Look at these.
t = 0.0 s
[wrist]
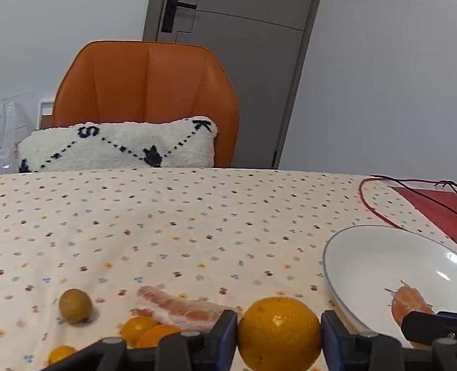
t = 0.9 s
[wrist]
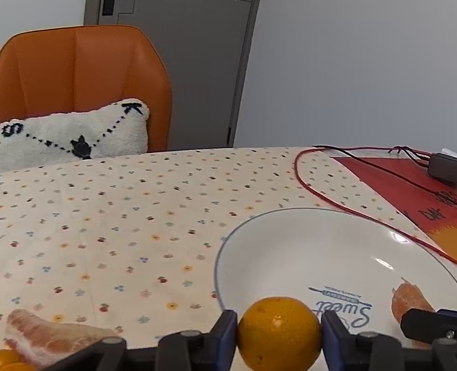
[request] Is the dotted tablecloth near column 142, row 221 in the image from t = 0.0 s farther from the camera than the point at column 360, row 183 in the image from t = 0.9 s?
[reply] Nope
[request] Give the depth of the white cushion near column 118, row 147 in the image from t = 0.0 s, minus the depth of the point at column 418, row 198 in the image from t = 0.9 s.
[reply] 0.277 metres
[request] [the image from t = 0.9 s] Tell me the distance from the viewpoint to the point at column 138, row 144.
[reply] 0.798 metres
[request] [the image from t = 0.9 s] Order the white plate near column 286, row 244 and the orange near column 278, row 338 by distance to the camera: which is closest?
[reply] The orange
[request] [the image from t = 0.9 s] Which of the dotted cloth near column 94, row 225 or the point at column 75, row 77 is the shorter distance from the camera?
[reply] The dotted cloth near column 94, row 225
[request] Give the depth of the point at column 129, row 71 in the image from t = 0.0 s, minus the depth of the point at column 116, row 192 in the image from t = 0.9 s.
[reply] 0.481 metres
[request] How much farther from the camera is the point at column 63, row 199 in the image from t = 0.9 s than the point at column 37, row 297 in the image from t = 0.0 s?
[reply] 0.113 metres
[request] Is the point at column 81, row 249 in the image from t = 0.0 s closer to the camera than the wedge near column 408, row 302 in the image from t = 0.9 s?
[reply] Nope
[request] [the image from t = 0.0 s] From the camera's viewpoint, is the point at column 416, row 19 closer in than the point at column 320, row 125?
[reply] Yep
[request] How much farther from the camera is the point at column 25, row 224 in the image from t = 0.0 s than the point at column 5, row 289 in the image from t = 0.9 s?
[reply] 0.109 metres
